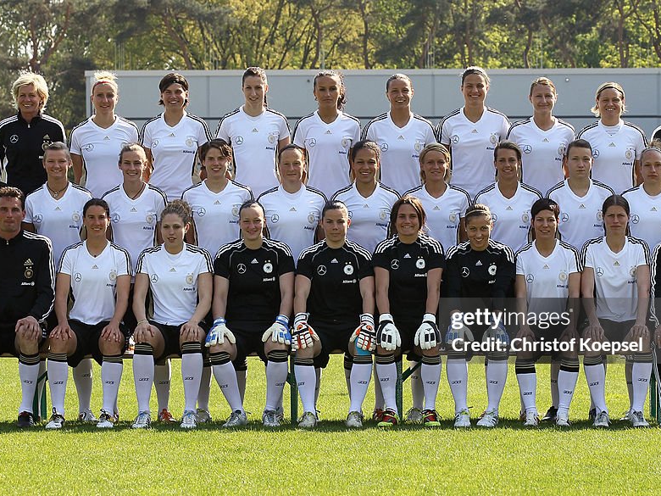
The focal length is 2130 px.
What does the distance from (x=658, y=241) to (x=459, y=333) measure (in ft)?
5.91

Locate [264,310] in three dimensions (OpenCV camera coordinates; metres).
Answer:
(-0.47, 0.45, 15.26)

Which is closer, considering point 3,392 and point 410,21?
point 3,392

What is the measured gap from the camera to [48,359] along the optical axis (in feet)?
49.5

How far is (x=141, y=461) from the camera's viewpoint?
1198 cm

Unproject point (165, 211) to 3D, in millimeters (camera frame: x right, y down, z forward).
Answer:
(-1172, -259, 15186)

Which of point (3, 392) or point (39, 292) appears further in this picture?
point (3, 392)

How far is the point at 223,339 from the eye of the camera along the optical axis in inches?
576

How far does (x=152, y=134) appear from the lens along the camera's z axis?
17205mm

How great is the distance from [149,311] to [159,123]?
7.60 ft

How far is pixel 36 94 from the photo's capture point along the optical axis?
54.4 ft

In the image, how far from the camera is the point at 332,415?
16.3 metres

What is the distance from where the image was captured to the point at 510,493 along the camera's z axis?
10428mm

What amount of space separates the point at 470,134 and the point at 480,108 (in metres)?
0.25

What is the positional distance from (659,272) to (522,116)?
36.0 metres

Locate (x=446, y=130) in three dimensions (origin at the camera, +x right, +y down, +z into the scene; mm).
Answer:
(941, -958, 17350)

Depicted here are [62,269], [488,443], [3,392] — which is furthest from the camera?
[3,392]

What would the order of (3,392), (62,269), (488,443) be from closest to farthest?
(488,443)
(62,269)
(3,392)

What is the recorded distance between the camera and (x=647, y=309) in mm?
15007

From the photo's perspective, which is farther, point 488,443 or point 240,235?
point 240,235

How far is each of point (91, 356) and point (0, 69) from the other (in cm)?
5574

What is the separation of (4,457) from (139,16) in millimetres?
58288

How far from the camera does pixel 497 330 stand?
14925mm
